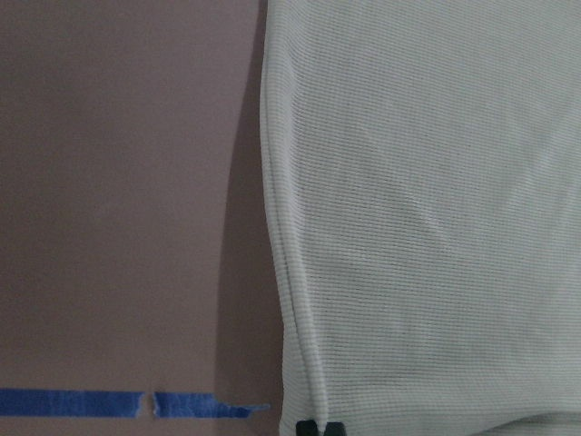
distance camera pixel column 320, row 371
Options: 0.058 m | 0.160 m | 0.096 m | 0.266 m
0.160 m
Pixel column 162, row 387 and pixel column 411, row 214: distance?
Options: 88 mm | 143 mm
143 mm
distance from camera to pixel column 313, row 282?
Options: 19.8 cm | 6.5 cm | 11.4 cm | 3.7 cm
19.8 cm
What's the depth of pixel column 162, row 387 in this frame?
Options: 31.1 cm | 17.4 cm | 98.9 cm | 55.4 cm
17.4 cm
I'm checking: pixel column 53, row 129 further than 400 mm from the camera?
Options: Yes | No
No
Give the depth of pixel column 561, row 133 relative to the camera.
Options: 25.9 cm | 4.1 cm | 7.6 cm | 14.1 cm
25.9 cm
